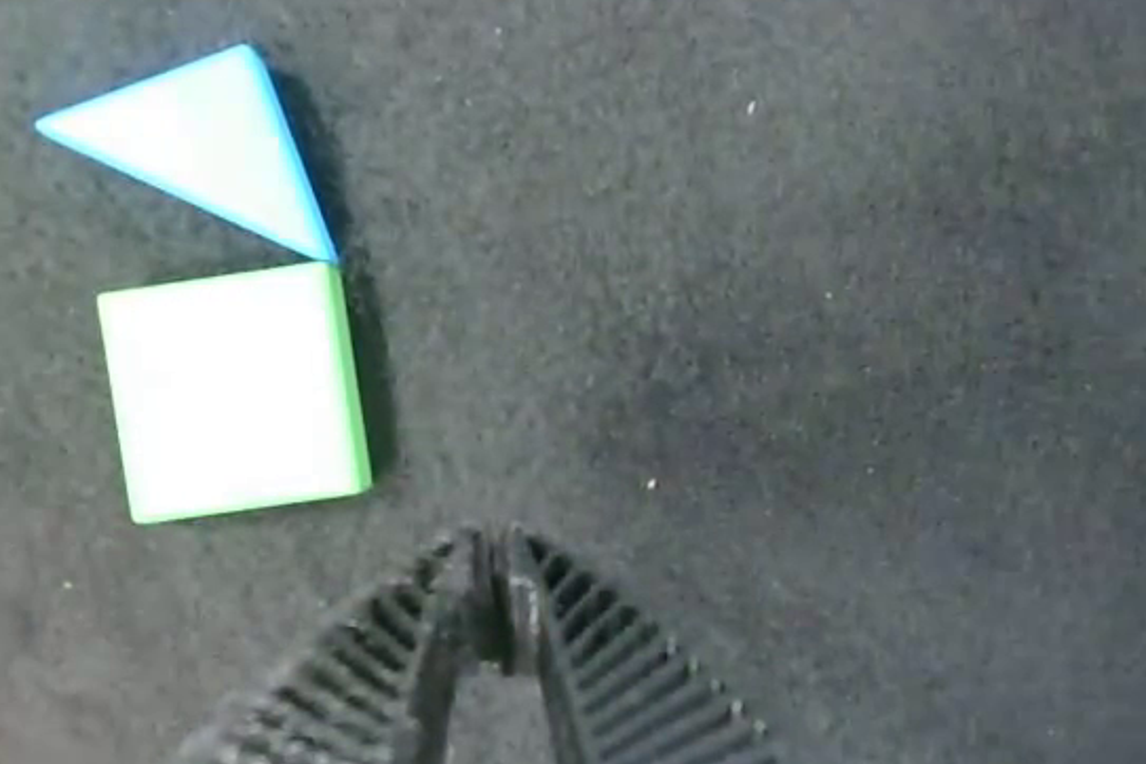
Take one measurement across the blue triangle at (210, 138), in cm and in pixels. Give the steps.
Physical size ≈ 2.4 cm
Edges: (183, 199), (252, 47)
Apparent size = sqrt((252 - 183)^2 + (199 - 47)^2) = 167 px
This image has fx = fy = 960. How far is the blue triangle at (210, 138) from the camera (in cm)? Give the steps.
Depth = focal length * physical size / apparent size = 960 * 2.4 / 167 = 13.8 cm
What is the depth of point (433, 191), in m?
0.149
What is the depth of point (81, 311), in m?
0.153
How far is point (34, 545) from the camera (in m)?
0.155
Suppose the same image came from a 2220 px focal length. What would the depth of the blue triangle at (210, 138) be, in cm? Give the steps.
Depth = focal length * physical size / apparent size = 2220 * 2.4 / 167 = 31.9 cm
